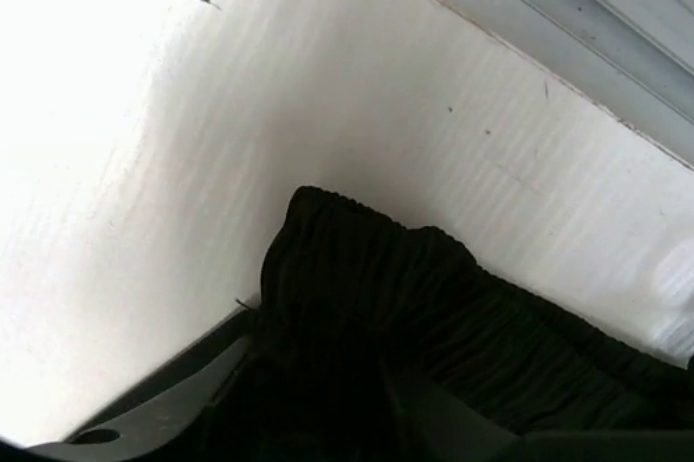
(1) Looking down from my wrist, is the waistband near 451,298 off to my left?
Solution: Nope
